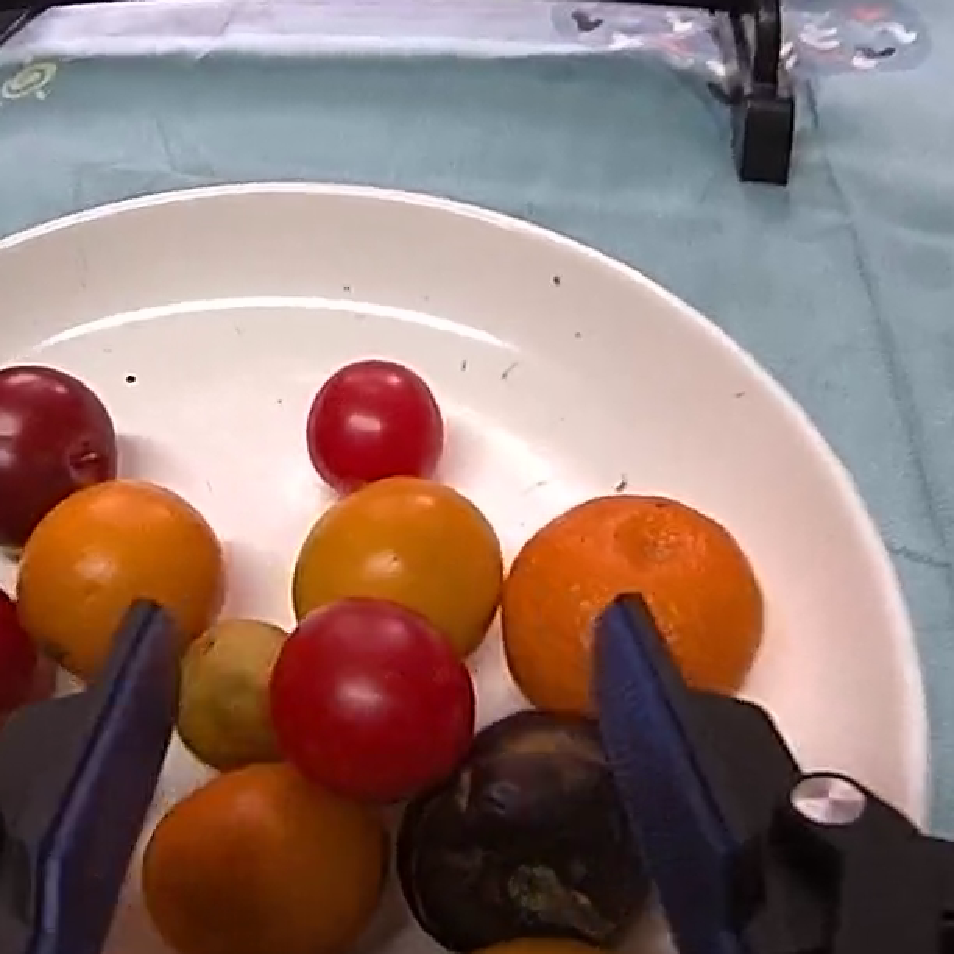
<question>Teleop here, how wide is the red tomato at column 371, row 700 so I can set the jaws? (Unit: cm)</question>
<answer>About 3.0 cm, judging by the image.</answer>
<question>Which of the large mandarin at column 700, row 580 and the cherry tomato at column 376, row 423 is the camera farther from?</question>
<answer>The cherry tomato is the farther one.</answer>
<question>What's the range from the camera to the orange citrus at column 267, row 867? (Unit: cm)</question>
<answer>The camera is 12.3 cm from the orange citrus at column 267, row 867.</answer>
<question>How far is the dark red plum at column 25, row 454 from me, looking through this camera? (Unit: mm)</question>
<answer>Roughly 179 mm from the viewpoint.</answer>
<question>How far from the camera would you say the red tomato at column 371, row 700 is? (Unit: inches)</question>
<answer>4.8 in.</answer>
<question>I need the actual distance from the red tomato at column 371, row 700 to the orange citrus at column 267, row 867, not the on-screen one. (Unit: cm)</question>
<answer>~3.0 cm</answer>
